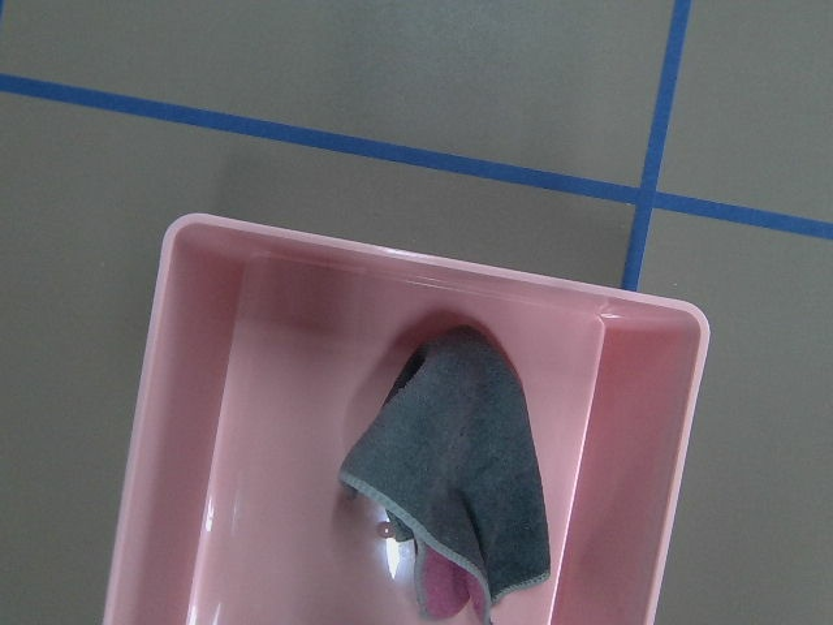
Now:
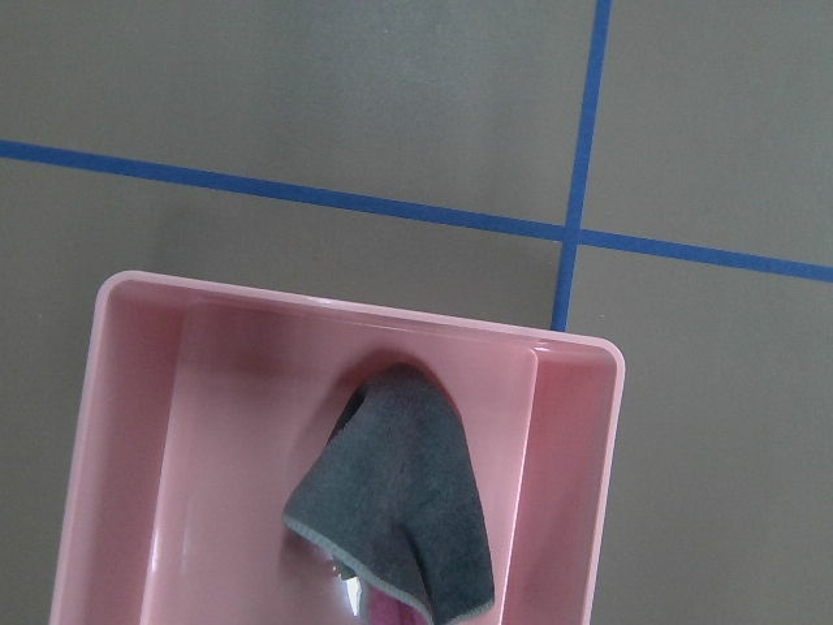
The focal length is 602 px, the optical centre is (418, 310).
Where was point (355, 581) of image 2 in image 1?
[409, 545]
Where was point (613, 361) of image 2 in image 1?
[696, 325]
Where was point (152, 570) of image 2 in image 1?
[206, 523]
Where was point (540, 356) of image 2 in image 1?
[608, 323]
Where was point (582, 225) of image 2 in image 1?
[658, 188]
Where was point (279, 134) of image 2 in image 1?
[343, 85]
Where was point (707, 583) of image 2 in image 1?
[774, 570]
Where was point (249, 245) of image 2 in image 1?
[310, 199]
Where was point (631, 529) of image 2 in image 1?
[696, 509]
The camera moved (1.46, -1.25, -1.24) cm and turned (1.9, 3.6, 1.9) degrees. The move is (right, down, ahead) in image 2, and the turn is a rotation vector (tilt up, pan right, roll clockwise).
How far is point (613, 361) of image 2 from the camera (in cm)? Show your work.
In image 1: (696, 325)
Lens distortion: small
Without the rotation = (696, 325) rotated by (-1.9, -3.6, -1.9) degrees = (652, 336)
Parallax in x = 652 - 613 = 39 px
Pixels from centre = 652 - 418 = 234 px
Depth = (focal length × move right - pixels from centre × move ahead) / parallax = (602 × 1.46 - 234 × (-1.24)) / 39 = (878.92 - (-290.16)) / 39 = 1169.08 / 39 = 30.0 cm
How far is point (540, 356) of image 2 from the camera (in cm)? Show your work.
In image 1: (608, 323)
Lens distortion: small
Without the rotation = (608, 323) rotated by (-1.9, -3.6, -1.9) degrees = (568, 337)
Parallax in x = 568 - 540 = 28 px
Pixels from centre = 568 - 418 = 150 px
Depth = (focal length × move right - pixels from centre × move ahead) / parallax = (602 × 1.46 - 150 × (-1.24)) / 28 = (878.92 - (-186)) / 28 = 1064.92 / 28 = 38.0 cm
